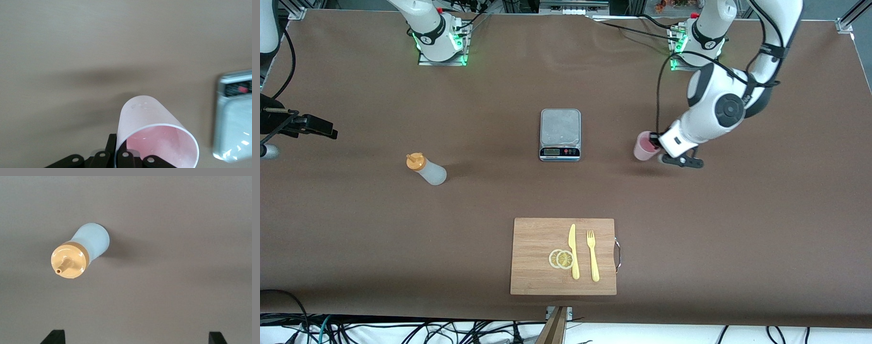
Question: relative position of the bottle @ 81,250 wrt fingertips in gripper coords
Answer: 9.8 centimetres left, 3.2 centimetres up and 20.8 centimetres forward

